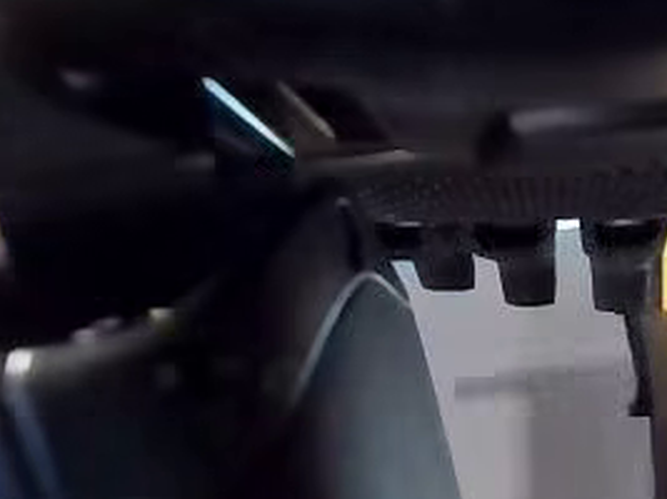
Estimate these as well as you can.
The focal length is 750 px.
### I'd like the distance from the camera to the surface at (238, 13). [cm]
Around 5.5 cm

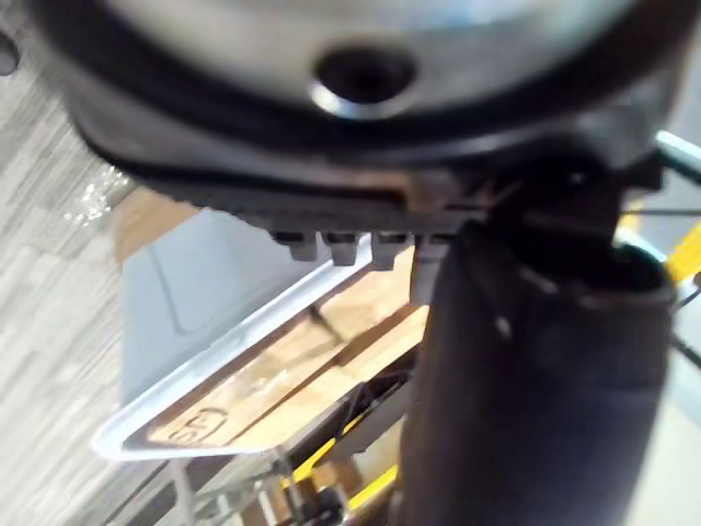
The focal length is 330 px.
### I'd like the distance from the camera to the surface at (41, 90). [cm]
Around 57.9 cm

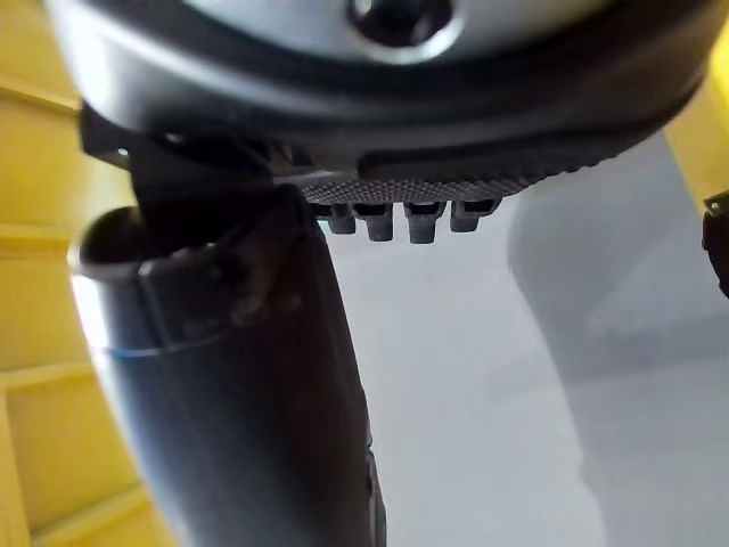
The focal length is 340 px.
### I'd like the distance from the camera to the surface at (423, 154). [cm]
Around 6.4 cm

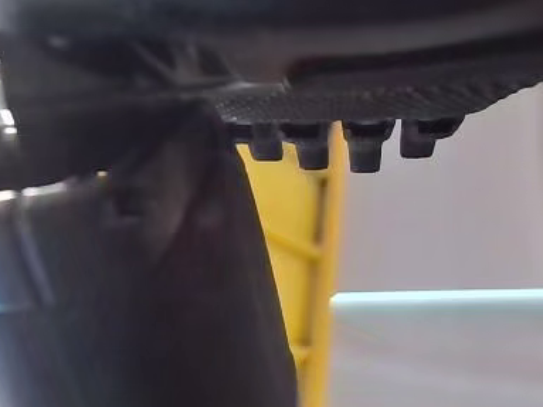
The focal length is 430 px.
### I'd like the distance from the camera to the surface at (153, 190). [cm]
Around 5.2 cm

